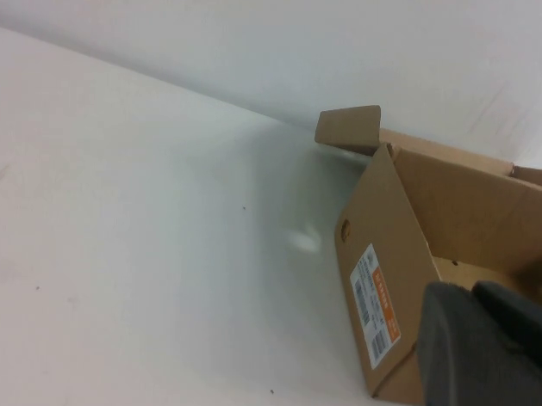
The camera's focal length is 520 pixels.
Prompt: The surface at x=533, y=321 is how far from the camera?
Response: around 9.2 cm

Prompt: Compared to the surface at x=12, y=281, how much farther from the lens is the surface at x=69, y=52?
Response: around 25.9 cm

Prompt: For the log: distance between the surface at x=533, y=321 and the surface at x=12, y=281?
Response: around 38.9 cm

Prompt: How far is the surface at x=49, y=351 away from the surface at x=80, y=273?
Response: around 7.4 cm

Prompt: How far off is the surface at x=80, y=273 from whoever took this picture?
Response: around 42.4 cm

